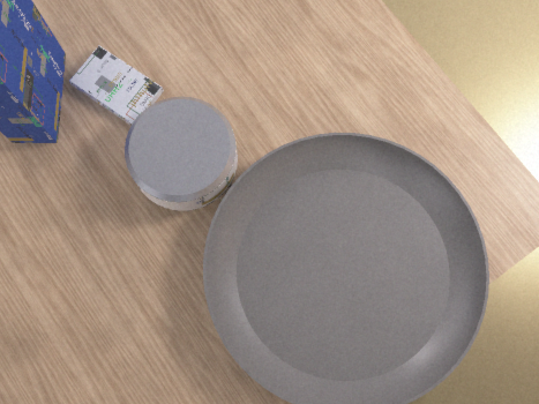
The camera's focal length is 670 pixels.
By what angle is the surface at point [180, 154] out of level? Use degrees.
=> 0
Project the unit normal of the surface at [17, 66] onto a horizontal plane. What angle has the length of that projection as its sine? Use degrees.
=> 90
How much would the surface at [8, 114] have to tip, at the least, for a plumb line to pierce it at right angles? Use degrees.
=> 90
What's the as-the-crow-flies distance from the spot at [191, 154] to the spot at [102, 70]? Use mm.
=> 116
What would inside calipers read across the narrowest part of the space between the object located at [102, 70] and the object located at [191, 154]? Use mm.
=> 9
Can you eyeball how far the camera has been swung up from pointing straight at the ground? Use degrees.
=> 15
